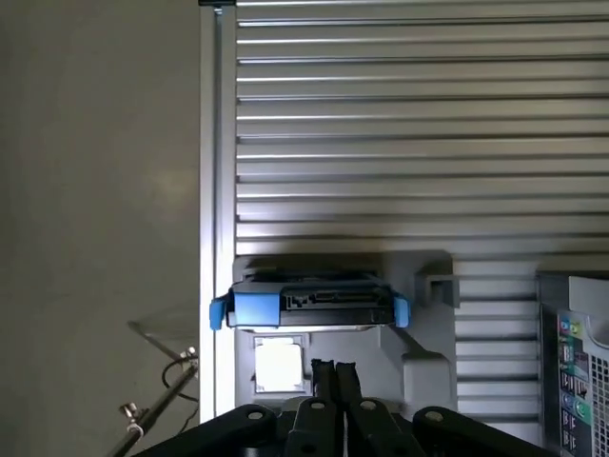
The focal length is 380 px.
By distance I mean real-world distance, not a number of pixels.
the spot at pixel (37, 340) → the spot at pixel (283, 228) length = 1.30m
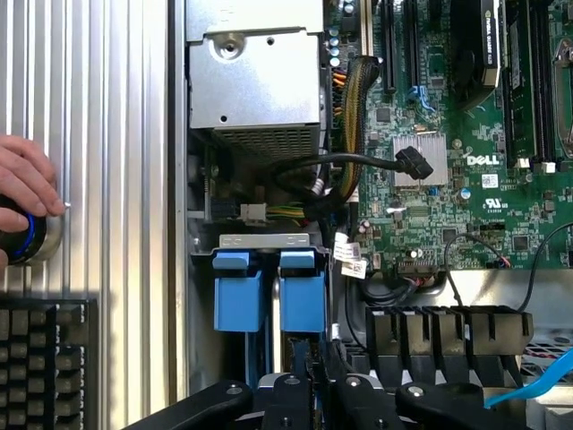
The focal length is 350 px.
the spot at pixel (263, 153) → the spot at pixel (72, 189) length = 0.24m
